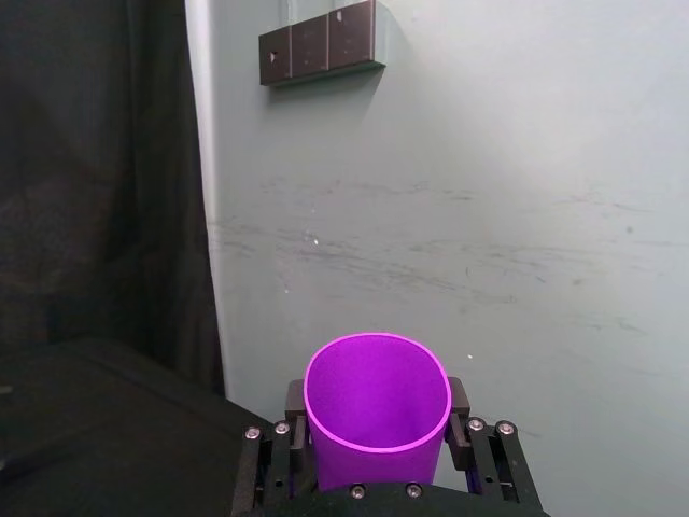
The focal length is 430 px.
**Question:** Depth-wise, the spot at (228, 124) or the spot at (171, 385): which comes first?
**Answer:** The spot at (171, 385).

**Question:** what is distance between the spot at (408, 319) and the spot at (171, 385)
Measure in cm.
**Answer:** About 38.2cm.

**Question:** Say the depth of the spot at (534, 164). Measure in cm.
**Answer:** About 54.7cm.

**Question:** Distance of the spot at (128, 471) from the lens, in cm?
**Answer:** About 43.9cm.

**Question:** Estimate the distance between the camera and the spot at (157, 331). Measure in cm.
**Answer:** About 90.8cm.

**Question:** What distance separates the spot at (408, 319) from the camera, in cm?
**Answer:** About 70.9cm.

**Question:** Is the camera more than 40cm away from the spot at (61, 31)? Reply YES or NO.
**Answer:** YES.

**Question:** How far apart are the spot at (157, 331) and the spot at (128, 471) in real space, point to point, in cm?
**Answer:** About 50.5cm.

